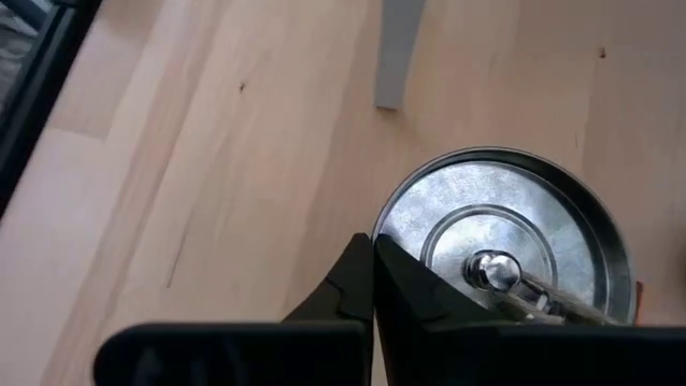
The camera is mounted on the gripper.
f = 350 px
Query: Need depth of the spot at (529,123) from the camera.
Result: Roughly 0.203 meters from the viewpoint.
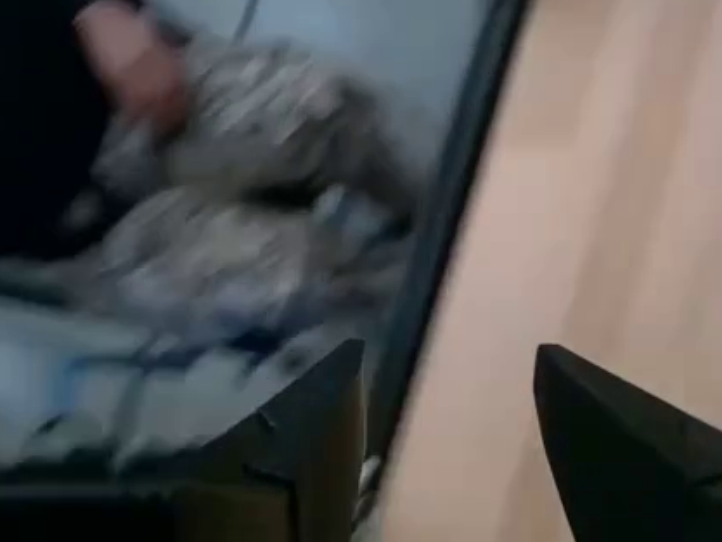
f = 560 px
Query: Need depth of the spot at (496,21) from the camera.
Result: Roughly 0.309 meters from the viewpoint.
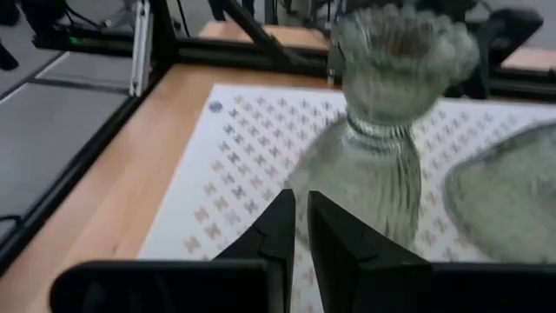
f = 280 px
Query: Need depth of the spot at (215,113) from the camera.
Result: Roughly 0.195 meters from the viewpoint.
